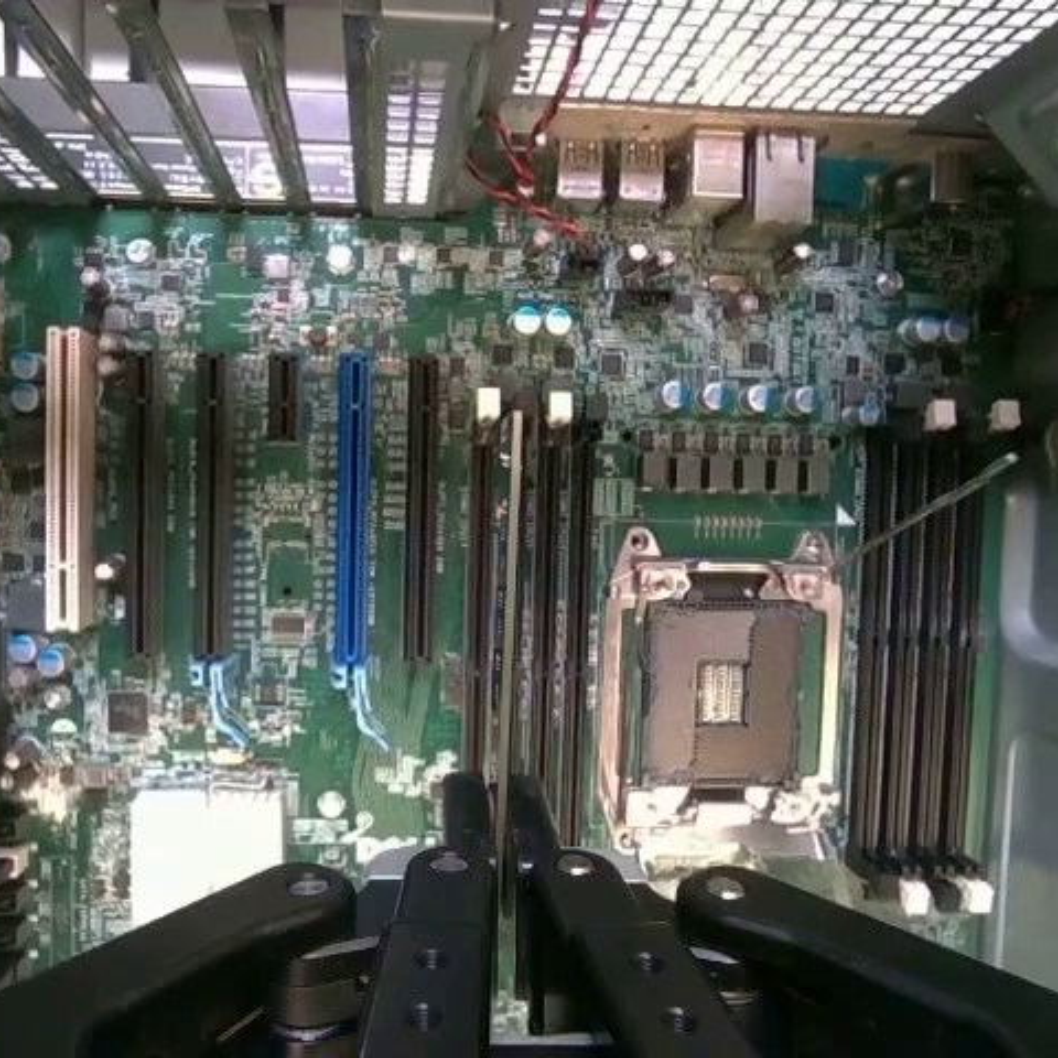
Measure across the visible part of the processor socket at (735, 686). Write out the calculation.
Actual size ≈ 7.7 cm
Edge pixels: (601, 683), (839, 689)
Apparent size = √((839 - 601)² + (689 - 683)²) = 238 px
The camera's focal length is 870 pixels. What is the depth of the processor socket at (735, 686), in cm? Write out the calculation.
Distance from the camera = focal length · actual size / apparent size = 870 · 7.7 / 238 = 28.1 cm
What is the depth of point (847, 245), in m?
0.265
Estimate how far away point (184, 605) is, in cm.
26.1
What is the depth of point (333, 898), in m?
0.099
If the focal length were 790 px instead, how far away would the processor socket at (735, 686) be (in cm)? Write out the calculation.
Distance from the camera = focal length · actual size / apparent size = 790 · 7.7 / 238 = 25.6 cm
